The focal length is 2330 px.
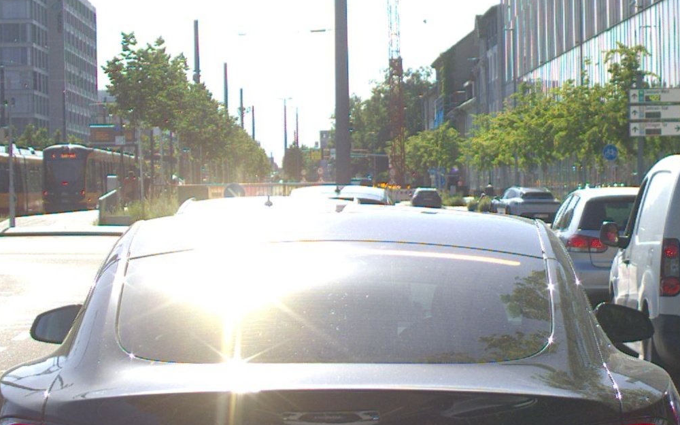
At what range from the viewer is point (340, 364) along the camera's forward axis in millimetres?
8254

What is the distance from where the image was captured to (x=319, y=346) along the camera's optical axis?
321 inches

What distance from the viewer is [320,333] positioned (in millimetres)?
8309

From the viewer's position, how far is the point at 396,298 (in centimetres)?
572

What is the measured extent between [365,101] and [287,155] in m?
6.72

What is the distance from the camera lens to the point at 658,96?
259 feet

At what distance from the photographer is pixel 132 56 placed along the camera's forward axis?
74018mm

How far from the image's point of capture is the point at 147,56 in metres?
74.4

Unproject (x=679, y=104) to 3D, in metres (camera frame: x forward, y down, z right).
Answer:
(79.01, -3.64, 11.54)

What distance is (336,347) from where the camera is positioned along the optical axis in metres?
8.17

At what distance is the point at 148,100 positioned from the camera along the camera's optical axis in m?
73.8

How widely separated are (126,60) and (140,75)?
740mm

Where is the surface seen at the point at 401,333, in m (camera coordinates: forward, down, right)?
(8.27, 0.43, 0.22)

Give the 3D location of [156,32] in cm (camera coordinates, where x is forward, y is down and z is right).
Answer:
(7444, -571, -587)
